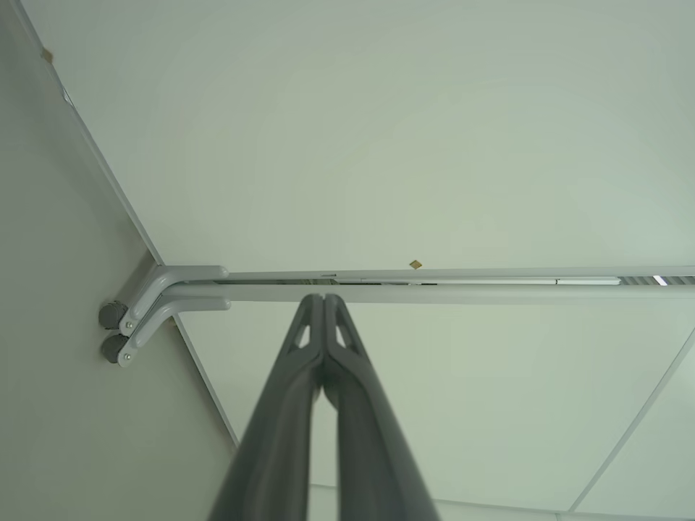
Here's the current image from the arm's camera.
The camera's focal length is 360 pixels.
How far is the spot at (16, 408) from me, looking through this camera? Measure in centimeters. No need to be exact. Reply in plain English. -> Maybe 51 cm.
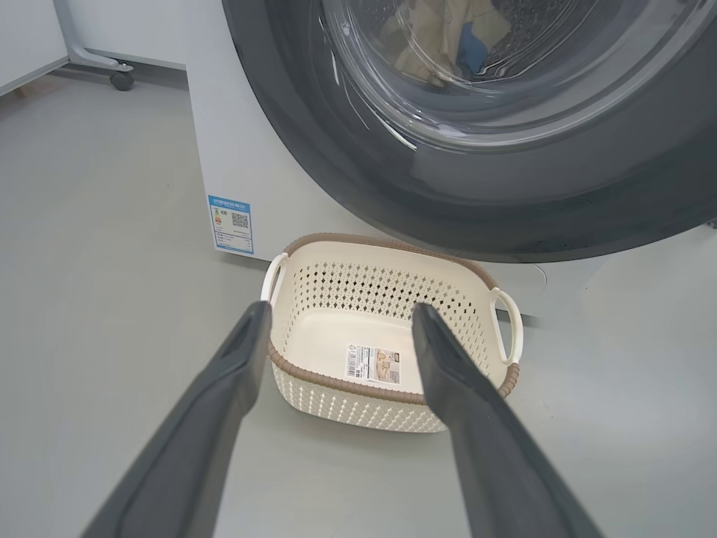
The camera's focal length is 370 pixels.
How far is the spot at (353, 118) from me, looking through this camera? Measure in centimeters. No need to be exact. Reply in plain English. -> Maybe 39 cm.
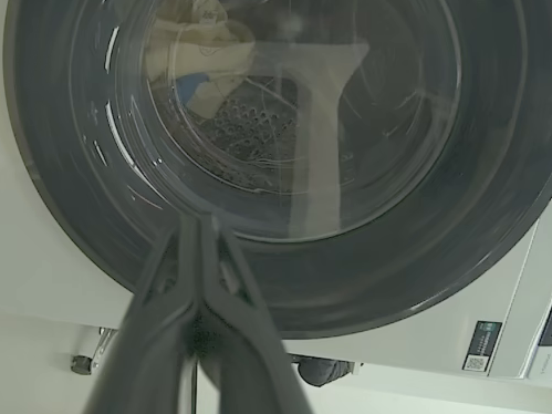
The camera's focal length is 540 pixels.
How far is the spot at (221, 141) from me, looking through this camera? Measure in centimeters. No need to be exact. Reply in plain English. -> Maybe 54 cm.
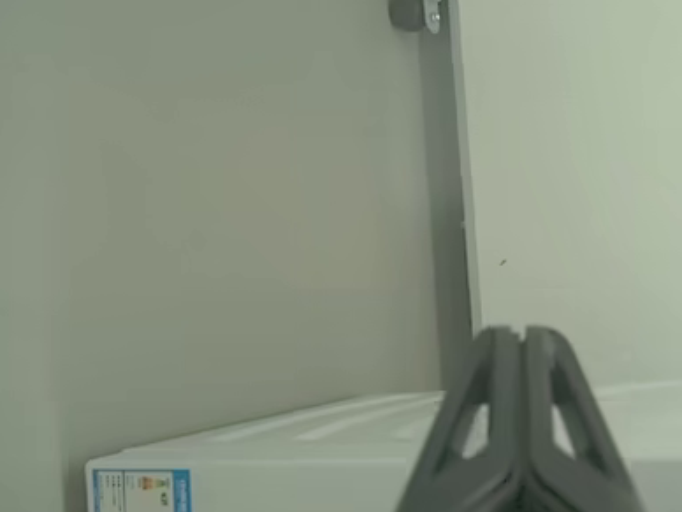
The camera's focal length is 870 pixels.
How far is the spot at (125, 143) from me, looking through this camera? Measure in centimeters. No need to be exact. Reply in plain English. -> Maybe 82 cm.
